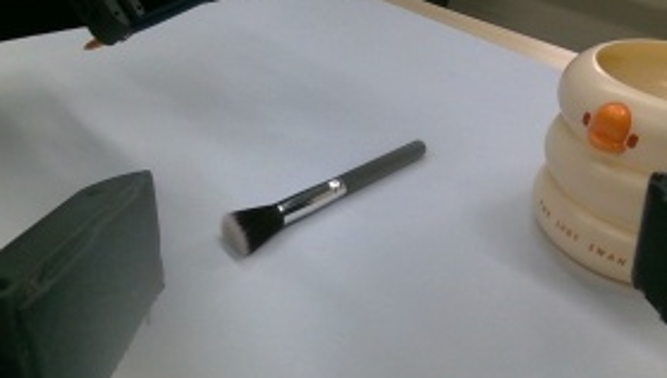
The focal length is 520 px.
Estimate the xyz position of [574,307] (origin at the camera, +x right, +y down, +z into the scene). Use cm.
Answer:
(11.6, 5.7, 24.9)

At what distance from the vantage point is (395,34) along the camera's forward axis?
0.53 metres

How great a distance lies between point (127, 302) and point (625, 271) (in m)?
0.24

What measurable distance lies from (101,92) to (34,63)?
0.10 meters

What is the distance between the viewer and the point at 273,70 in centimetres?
46.2

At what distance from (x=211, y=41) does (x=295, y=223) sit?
0.964ft

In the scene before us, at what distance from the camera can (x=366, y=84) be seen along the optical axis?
442 mm

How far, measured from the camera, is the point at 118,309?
0.08 metres

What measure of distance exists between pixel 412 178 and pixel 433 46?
0.23m

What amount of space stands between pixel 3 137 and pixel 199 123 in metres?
0.14

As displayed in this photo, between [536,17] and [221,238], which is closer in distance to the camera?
[221,238]

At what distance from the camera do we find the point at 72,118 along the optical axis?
39.6 cm

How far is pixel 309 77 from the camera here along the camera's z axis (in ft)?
1.48

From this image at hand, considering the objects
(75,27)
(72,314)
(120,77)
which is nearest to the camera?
(72,314)

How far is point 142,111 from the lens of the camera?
404 mm

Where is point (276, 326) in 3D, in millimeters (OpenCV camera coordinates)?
(-26, 63, 243)

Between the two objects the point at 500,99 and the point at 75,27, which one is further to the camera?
the point at 75,27

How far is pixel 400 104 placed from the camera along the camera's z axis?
41.3cm

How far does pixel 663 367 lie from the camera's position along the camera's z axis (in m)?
0.22

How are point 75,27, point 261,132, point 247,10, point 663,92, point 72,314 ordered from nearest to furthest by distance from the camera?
point 72,314, point 663,92, point 261,132, point 247,10, point 75,27

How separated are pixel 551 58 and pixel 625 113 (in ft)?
1.16

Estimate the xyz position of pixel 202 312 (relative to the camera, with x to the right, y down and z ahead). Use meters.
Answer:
(-0.061, 0.057, 0.249)

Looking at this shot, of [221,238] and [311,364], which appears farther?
[221,238]
